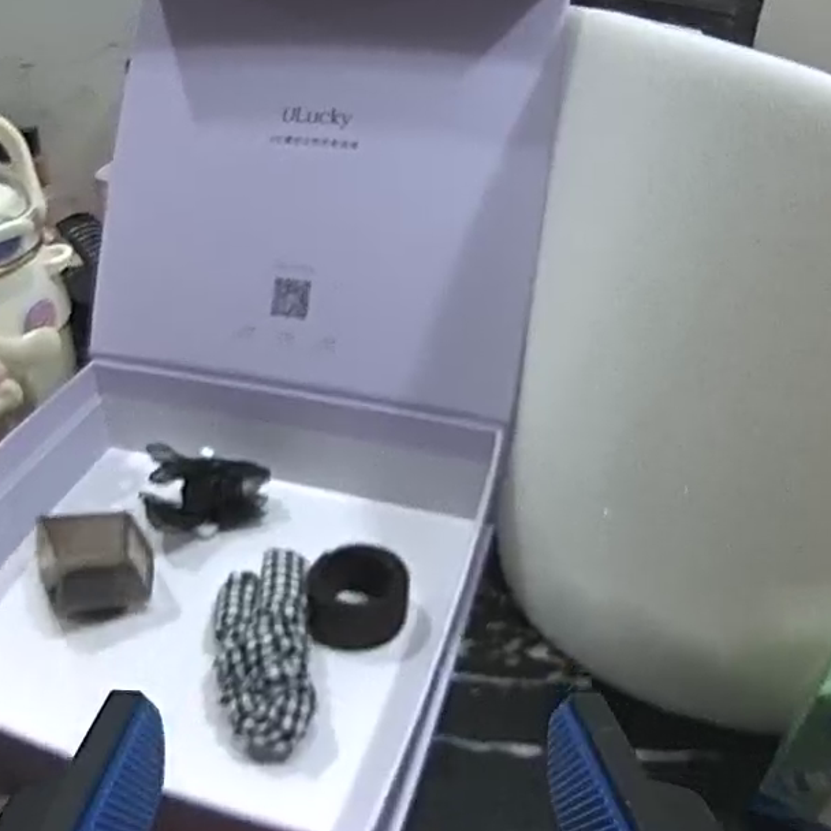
Q: Pushed sideways the short way to the frame's border, which border does the black hair clip hit, left or right?
A: Left
Q: Pushing it away from the image centre, which direction does the black hair clip go: left or right?
A: Left
